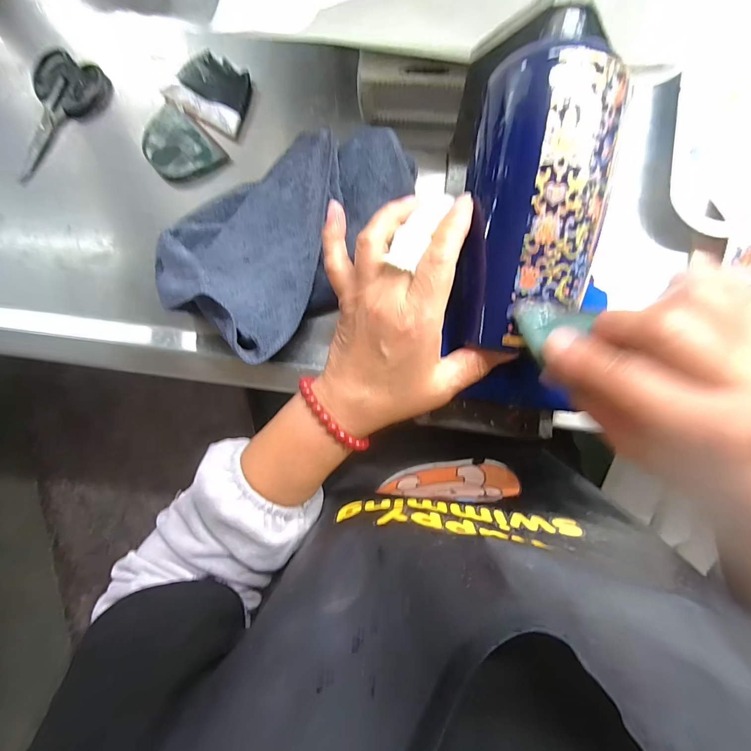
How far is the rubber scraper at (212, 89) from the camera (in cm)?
35.4
